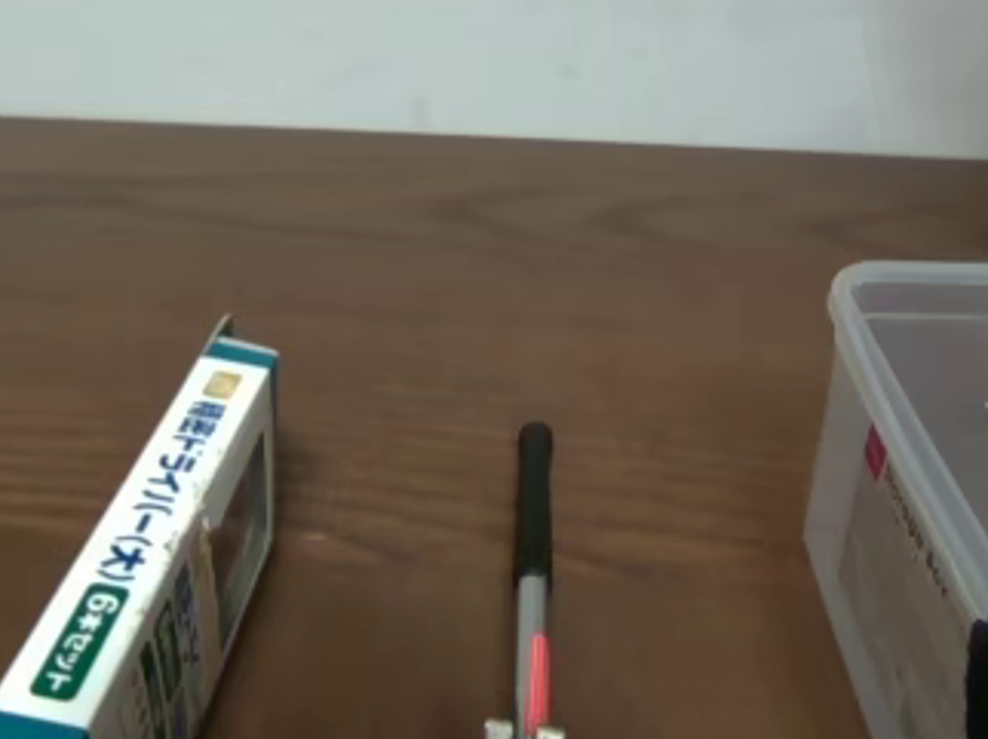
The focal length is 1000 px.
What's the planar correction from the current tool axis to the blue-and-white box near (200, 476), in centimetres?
6.8 to the left / 7.4 down
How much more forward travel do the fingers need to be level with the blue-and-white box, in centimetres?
13.3
